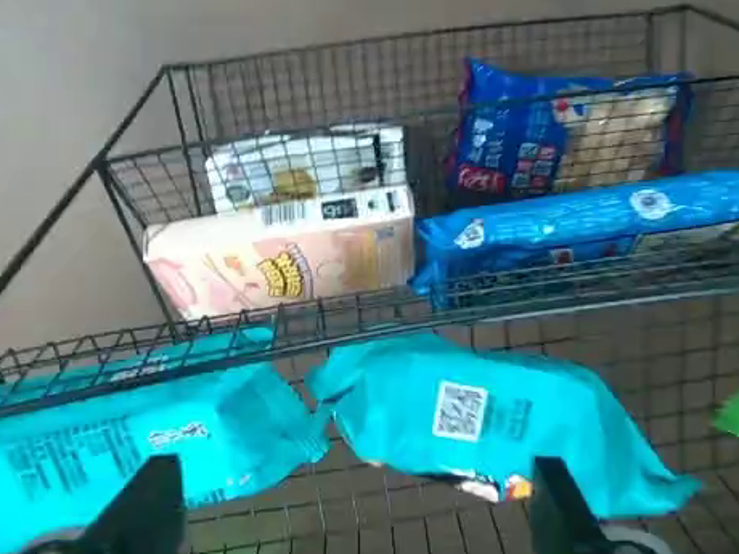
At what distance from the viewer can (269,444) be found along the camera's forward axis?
8.09 inches

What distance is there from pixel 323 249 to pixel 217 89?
23.1 cm

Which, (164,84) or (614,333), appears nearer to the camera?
(164,84)

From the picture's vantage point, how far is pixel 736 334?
0.615m

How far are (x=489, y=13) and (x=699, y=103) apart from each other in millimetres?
209

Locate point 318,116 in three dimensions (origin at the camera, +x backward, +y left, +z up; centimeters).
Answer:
(-53.2, 4.3, 13.8)

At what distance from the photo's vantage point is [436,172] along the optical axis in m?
0.542

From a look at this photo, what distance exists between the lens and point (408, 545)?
0.692 m

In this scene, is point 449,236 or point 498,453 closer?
point 498,453

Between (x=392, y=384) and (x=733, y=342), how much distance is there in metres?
0.565

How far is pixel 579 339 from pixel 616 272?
236mm

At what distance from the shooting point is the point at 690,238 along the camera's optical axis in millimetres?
367

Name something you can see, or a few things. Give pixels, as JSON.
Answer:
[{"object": "black wire basket", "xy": [360, 68]}]

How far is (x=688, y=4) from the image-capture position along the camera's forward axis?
1.658ft

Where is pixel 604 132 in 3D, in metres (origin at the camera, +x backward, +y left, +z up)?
(-0.493, -0.192, 0.118)

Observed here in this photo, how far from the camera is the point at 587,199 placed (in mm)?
370

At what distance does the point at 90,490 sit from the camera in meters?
0.190

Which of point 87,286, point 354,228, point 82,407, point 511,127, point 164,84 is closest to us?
point 82,407
